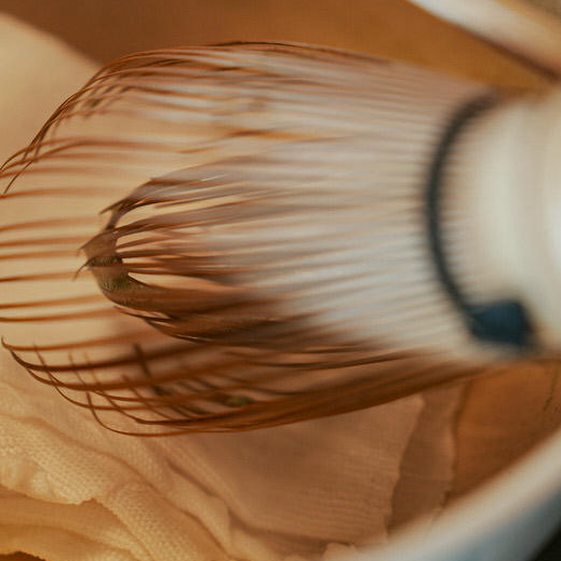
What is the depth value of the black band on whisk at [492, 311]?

About 174 mm

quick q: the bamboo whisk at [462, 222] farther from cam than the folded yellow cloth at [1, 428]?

Nope

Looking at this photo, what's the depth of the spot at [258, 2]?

About 270 mm

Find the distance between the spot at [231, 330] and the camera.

About 218 mm

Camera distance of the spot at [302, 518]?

About 228 mm

